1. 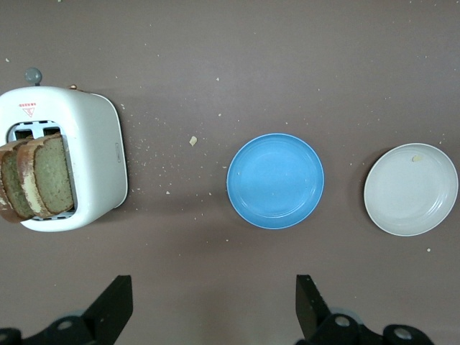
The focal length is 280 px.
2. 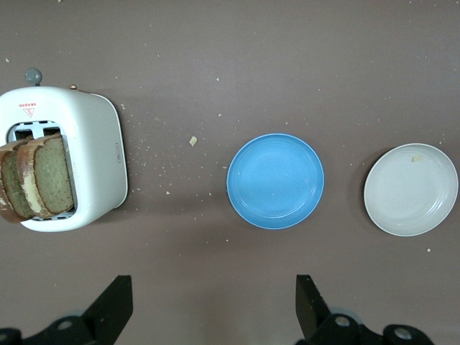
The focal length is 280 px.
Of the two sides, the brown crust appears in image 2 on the left.
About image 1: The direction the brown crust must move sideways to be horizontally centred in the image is right.
